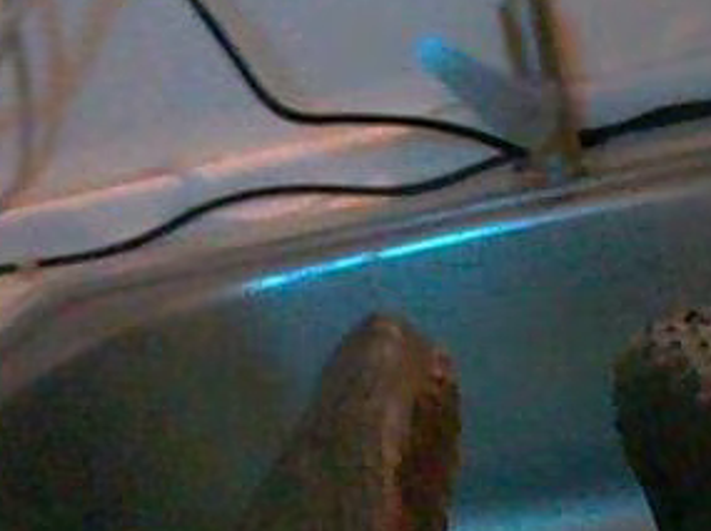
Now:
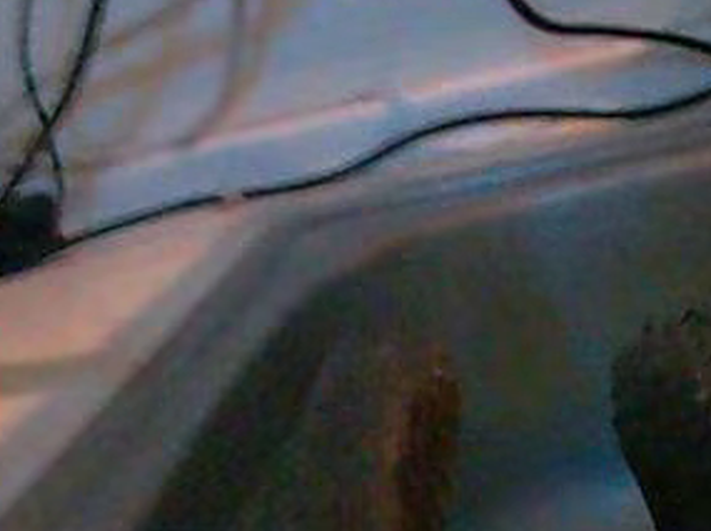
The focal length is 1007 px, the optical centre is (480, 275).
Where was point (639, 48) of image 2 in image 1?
[399, 131]
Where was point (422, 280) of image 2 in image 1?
[164, 355]
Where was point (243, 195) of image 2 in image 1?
[38, 264]
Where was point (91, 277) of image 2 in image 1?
out of view
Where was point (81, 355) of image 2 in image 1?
out of view
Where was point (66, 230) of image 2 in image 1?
out of view
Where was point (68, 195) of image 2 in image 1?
out of view
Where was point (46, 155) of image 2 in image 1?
out of view
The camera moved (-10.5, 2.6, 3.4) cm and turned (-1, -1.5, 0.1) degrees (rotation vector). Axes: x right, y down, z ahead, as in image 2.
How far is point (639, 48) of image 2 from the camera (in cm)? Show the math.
Same point in image 1: (399, 131)
Lens distortion: small
With the camera's turn undone = (399, 131) rotated by (1, 1.5, -0.1) degrees = (425, 113)
Shift in x = 425 - 639 = -214 px
Pixels from centre = 425 - 480 = -55 px
Depth = (focal length * move right - pixels from centre * move ahead) / shift = (1007 * (-10.5) - (-55) * 3.4) / (-214) = (-10573.5 - (-187)) / (-214) = -10386.5 / (-214) = 48.5 cm
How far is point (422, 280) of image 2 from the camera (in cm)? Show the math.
Same point in image 1: (164, 355)
Lens distortion: small
With the camera's turn undone = (164, 355) rotated by (1, 1.5, -0.1) degrees = (193, 337)
Shift in x = 193 - 422 = -229 px
Pixels from centre = 193 - 480 = -287 px
Depth = (focal length * move right - pixels from centre * move ahead) / shift = (1007 * (-10.5) - (-287) * 3.4) / (-229) = (-10573.5 - (-975.8)) / (-229) = -9597.7 / (-229) = 41.9 cm
